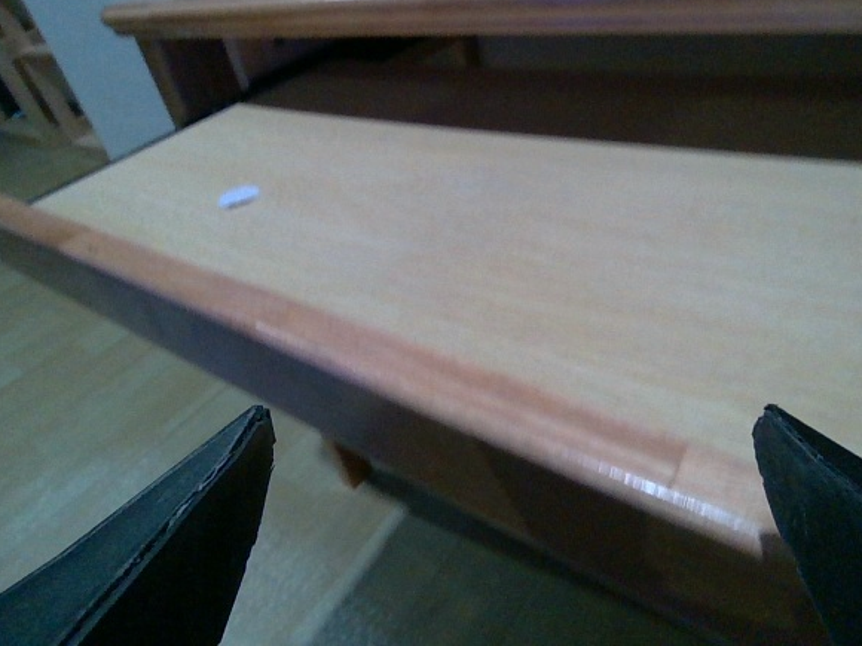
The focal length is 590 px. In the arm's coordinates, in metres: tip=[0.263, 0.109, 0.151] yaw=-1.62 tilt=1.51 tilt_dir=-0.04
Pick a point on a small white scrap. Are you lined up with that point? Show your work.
Small white scrap: at (240, 196)
Where the gripper would land, going straight down: (535, 624)
Error right in the picture ≈ -0.149 m
Error up in the picture ≈ 0.255 m
Picture right, in the arm's axes = (cos(yaw), sin(yaw)) = (cos(-1.62), sin(-1.62)) = (-0.049, -0.999)
Picture up, in the arm's axes = (-sin(yaw), cos(yaw)) = (0.999, -0.049)
Move = error right * picture right + error up * picture up = -0.149 * (-0.049, -0.999) + 0.255 * (0.999, -0.049) = (0.262, 0.136) m
Target = tip + move = (0.263, 0.109) + (0.262, 0.136) = (0.525, 0.245) m
Length of the move = sqrt(0.262^2 + 0.136^2) = 0.295 m
Lined up (within 0.02 m)? 0.295 >= 0.02, so no
